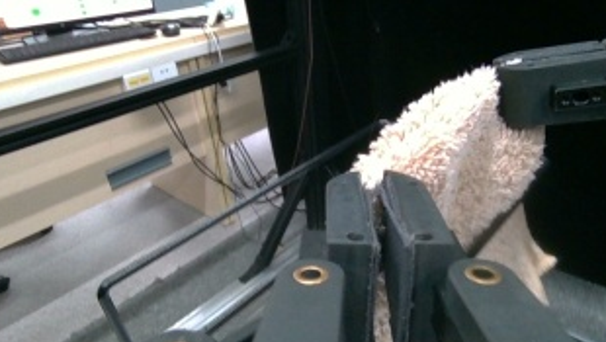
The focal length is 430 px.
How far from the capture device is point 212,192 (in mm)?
1689

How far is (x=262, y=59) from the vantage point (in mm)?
1174

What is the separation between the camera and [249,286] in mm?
1422

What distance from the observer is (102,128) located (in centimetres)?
128.1

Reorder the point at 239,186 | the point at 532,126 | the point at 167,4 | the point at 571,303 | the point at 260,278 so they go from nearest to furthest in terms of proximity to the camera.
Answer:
the point at 532,126, the point at 571,303, the point at 260,278, the point at 239,186, the point at 167,4

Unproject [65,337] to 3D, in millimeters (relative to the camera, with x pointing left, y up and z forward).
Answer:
(711, -500, 1296)

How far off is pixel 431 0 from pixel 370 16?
210 mm

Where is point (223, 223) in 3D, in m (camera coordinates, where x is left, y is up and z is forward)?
(0.317, -0.214, 1.732)

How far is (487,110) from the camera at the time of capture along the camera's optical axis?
6.15 inches

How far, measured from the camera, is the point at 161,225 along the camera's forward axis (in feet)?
5.782

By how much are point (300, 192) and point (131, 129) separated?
0.566 meters

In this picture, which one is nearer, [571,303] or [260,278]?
[571,303]

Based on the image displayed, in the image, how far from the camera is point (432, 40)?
1.205m

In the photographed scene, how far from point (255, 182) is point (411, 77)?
2.929ft

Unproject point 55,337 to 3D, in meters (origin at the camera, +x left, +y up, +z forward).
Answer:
(0.742, -0.501, 1.300)

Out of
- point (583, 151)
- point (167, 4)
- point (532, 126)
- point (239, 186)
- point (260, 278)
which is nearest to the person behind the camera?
point (532, 126)

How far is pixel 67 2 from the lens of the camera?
55.26 inches

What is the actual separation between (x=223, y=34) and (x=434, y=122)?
4.656ft

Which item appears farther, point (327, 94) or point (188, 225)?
point (188, 225)

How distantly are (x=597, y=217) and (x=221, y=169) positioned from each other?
1.222 metres

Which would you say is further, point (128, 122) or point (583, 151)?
point (128, 122)

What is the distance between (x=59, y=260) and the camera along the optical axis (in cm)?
161.8

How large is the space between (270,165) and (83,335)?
1.042 metres
